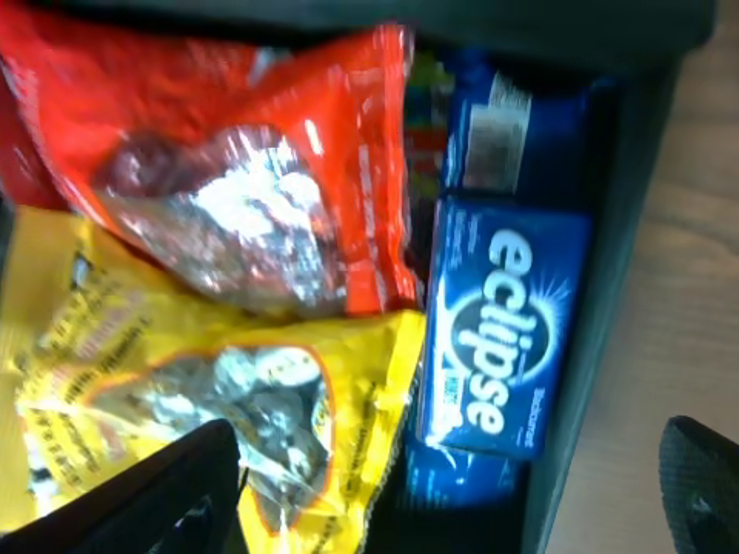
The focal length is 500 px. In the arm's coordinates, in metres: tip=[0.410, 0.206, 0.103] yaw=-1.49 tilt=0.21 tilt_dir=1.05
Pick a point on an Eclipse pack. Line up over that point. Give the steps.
Eclipse pack: at (502, 333)
Where the gripper would land: (471, 349)
Gap right in the picture: about 0.009 m
Gap up in the picture: about 0.006 m
Picture right, in the arm's axes = (cos(yaw), sin(yaw)) = (cos(-1.49), sin(-1.49)) = (0.081, -0.997)
Picture up, in the arm's axes = (-sin(yaw), cos(yaw)) = (0.997, 0.081)
Move = gap right * picture right + gap up * picture up = 0.009 * (0.081, -0.997) + 0.006 * (0.997, 0.081) = (0.007, -0.008) m
New position = tip + move = (0.410, 0.206) + (0.007, -0.008) = (0.417, 0.198) m
Distance to move = sqrt(0.007^2 + (-0.008)^2) = 0.011 m
Lined up before moving (within 0.02 m)? 0.011 < 0.02, so yes
